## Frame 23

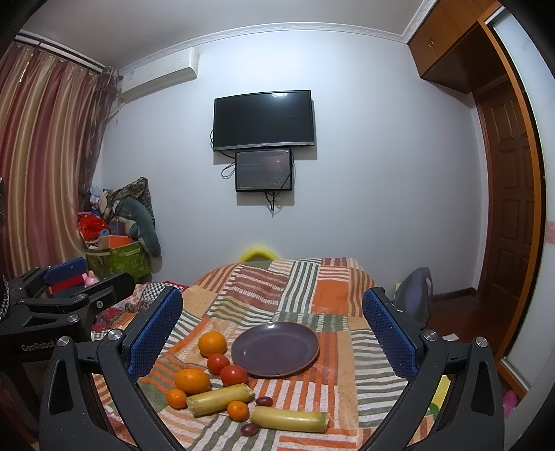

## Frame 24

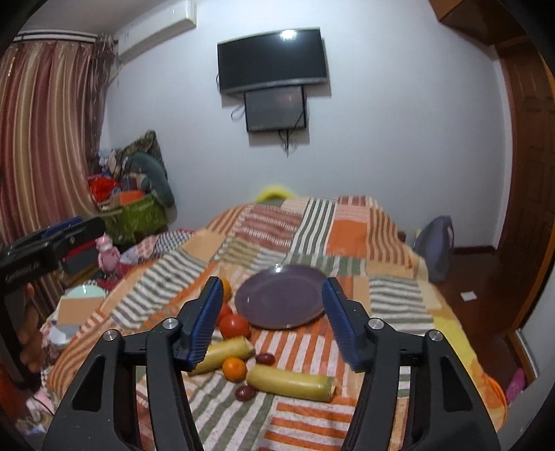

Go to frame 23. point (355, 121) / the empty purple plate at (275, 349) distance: 1.5 metres.
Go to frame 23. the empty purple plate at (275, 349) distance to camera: 0.4 metres.
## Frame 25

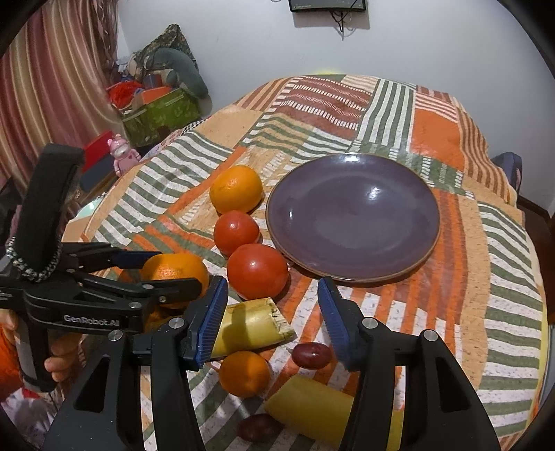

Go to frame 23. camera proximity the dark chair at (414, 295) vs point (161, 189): The dark chair at (414, 295).
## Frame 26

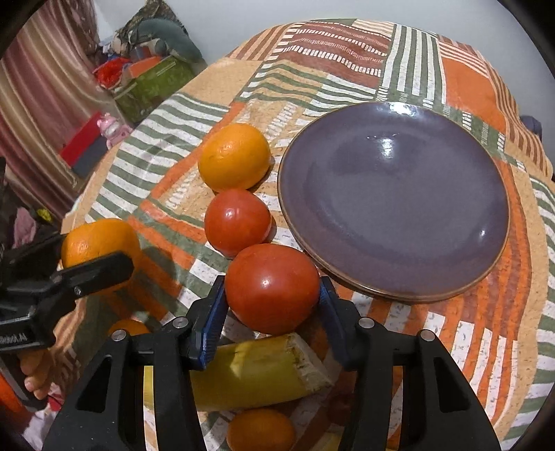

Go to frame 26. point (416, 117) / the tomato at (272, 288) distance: 0.2 metres.
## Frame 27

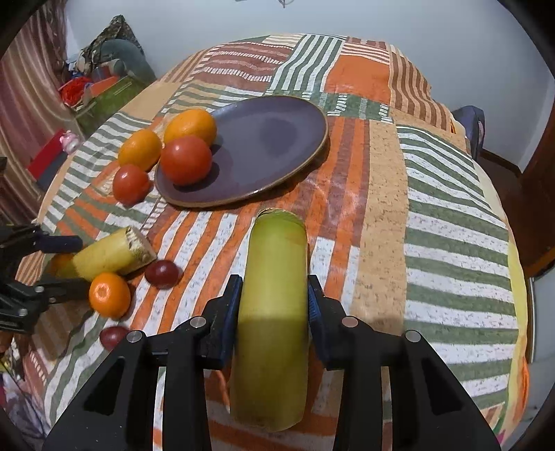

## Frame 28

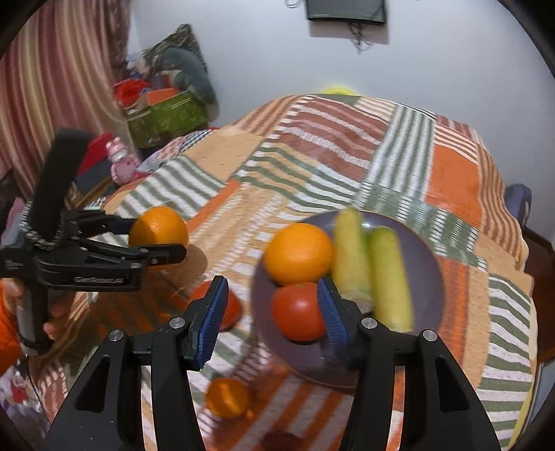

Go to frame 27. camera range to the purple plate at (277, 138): 0.2 metres.
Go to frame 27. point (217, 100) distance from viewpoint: 0.3 metres.
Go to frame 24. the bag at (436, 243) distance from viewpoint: 1.1 metres.
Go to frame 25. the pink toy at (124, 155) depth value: 0.7 metres.
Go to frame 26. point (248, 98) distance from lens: 0.3 metres.
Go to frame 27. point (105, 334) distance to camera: 0.1 metres.
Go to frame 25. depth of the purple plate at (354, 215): 0.2 metres.
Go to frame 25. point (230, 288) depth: 0.2 metres.
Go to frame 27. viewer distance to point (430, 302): 0.1 metres.
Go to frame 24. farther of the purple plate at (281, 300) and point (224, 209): Point (224, 209).
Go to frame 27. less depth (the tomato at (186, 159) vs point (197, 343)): Point (197, 343).
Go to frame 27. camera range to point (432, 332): 0.1 metres.
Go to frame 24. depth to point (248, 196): 1.6 metres.
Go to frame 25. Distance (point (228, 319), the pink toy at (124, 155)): 0.9 metres.
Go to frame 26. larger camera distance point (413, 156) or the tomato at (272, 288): Point (413, 156).
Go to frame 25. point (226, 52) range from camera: 1.0 metres.
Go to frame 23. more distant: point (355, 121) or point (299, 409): Point (355, 121).
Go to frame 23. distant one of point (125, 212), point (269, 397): Point (125, 212).
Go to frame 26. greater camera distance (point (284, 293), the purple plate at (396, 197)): The purple plate at (396, 197).
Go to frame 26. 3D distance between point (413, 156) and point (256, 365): 0.2 metres.
